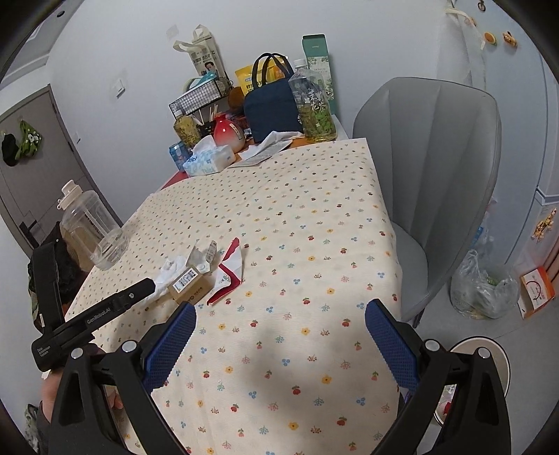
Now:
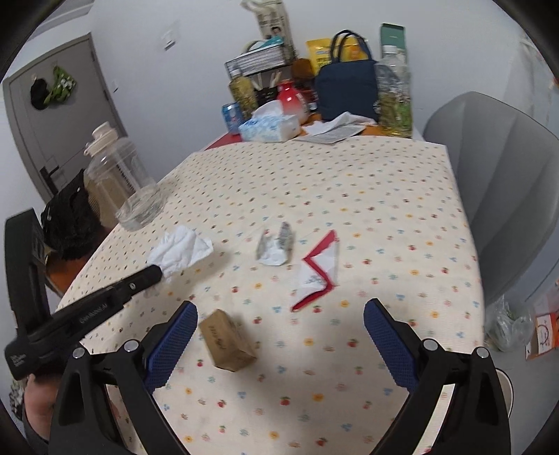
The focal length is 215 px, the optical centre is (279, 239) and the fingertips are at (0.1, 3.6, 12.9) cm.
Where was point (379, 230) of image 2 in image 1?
[283, 230]
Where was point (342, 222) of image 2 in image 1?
[254, 231]
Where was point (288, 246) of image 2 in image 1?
[210, 258]
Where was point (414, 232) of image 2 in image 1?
[316, 224]
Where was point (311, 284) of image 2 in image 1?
[223, 283]
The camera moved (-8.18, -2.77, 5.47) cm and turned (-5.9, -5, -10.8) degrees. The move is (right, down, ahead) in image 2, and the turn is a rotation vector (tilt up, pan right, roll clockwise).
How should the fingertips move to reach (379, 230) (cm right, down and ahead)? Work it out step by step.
In image 1: (283, 230)
Lens distortion: too large to triangulate
Depth ≈ 23.4 cm
Right of the camera ≈ 11.7 cm
Down from the camera ≈ -1.1 cm
Offset = (right, down, depth) - fingertips = (11.7, -1.1, 23.4) - (0.1, 3.6, 12.9) = (11.6, -4.7, 10.5) cm
Between the fingers? no
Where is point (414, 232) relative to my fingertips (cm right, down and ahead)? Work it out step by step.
In image 1: (316, 224)
Lens distortion: too large to triangulate
Depth ≈ 21.9 cm
Right of the camera ≈ 16.0 cm
Down from the camera ≈ -0.9 cm
Offset = (right, down, depth) - fingertips = (16.0, -0.9, 21.9) - (0.1, 3.6, 12.9) = (15.9, -4.5, 9.0) cm
Between the fingers? no
